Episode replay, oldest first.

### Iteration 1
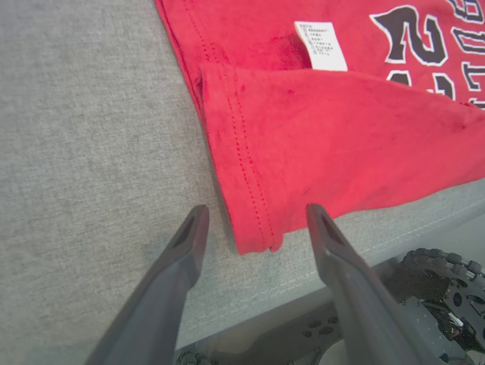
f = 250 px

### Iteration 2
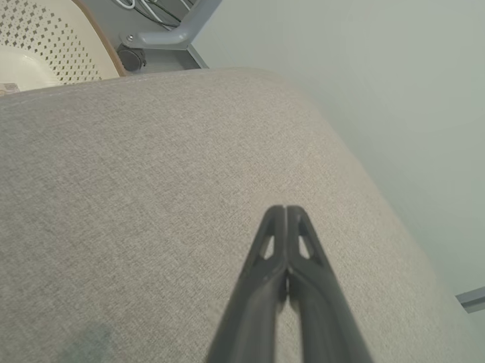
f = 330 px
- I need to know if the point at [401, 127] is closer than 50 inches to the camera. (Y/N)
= Y
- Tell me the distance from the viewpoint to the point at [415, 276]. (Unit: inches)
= 15.5
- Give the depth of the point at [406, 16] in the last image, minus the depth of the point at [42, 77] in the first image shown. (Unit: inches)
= 20.4
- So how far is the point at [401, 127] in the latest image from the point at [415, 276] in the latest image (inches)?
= 16.7
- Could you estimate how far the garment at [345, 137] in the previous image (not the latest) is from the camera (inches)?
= 5.8
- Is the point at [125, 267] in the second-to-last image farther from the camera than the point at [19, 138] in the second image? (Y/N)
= N
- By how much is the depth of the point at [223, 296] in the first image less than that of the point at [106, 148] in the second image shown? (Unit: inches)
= 4.2
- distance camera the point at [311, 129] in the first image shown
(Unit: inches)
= 5.4
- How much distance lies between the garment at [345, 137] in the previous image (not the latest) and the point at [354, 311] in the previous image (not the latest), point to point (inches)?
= 4.3
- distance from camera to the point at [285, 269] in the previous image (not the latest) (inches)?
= 5.6
